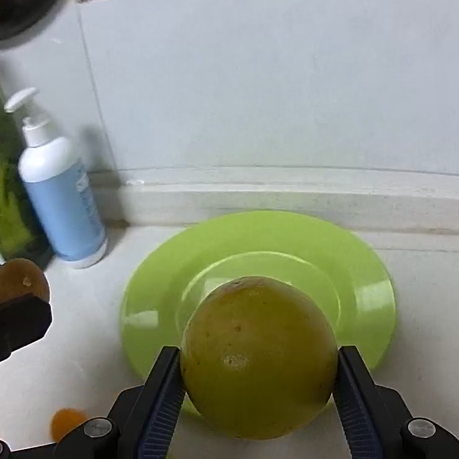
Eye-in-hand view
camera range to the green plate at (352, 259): 33 cm
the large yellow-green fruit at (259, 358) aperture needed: 5 cm
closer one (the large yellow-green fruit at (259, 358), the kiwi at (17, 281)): the large yellow-green fruit
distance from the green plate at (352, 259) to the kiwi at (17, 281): 27 cm
